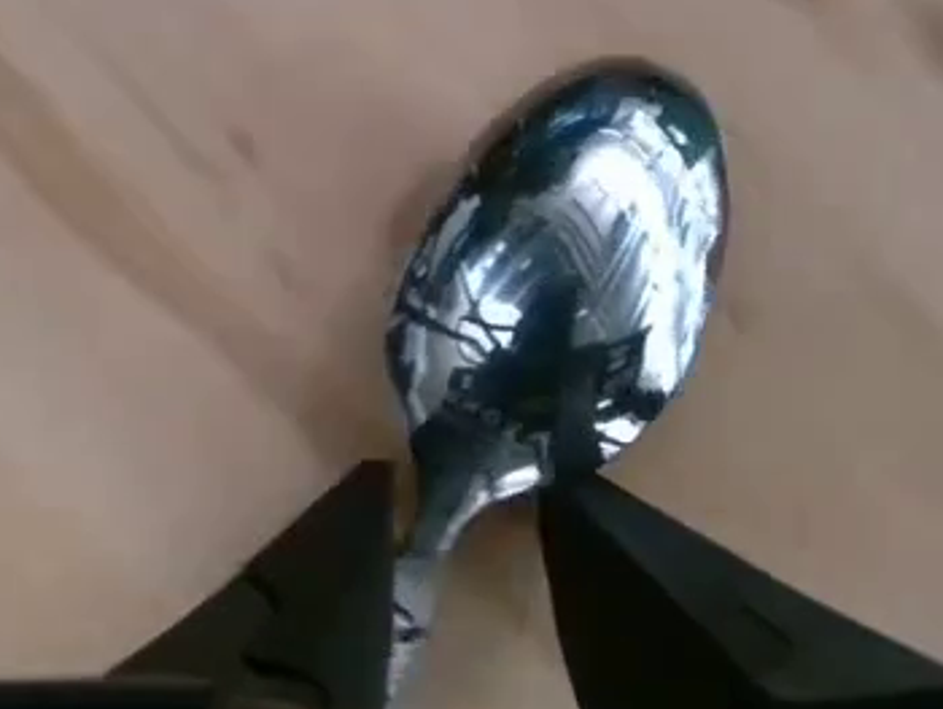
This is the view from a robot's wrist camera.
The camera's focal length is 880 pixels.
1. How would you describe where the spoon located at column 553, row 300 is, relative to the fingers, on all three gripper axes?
Right: 0.005 metres, up: 0.028 metres, back: 0.009 metres
